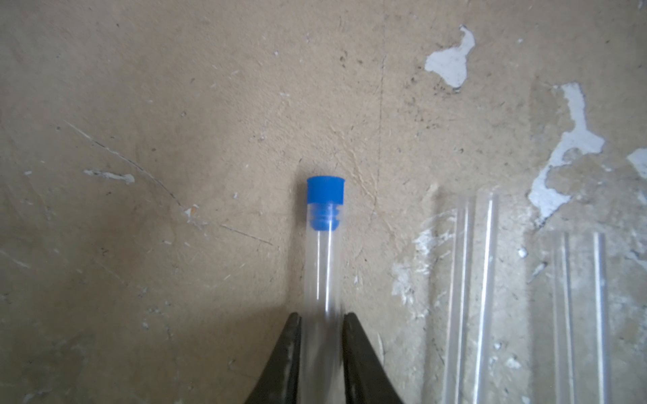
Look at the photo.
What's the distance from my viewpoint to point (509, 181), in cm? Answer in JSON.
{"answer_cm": 10.4}
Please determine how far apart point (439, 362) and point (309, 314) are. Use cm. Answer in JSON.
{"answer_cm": 5.8}
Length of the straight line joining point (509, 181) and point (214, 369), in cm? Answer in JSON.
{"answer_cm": 15.3}
